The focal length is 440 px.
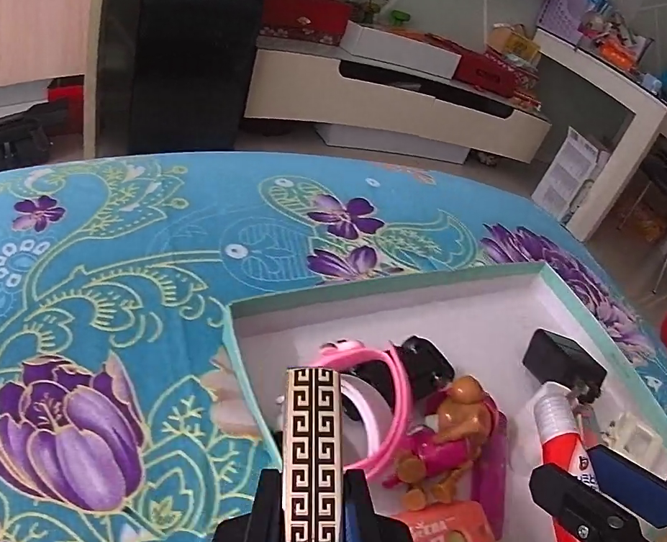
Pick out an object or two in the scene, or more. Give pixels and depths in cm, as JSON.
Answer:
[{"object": "patterned bar", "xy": [313, 435], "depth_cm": 10.2}]

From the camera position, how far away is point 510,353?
0.307 meters

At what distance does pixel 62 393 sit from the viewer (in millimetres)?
192

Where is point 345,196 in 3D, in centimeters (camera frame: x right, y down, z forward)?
(1.1, -6.7, 39.6)

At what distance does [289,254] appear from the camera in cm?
31.8

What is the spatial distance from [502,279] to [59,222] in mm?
350

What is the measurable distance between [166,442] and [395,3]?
179.1 centimetres

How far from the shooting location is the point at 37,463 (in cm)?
16.0

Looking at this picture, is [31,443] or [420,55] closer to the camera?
[31,443]

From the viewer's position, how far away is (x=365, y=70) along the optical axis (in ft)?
4.400

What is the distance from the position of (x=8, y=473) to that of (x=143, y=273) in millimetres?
150

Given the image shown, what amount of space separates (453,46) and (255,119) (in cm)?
87.1

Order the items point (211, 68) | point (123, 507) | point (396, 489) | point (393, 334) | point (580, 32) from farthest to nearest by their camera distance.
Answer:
1. point (580, 32)
2. point (211, 68)
3. point (393, 334)
4. point (396, 489)
5. point (123, 507)

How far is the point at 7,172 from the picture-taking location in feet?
1.016

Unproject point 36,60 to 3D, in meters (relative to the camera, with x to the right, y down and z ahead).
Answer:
(-0.845, -0.690, 0.995)

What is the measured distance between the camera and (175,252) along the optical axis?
0.288 meters

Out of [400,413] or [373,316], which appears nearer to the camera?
[400,413]

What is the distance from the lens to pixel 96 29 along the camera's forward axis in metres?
0.696
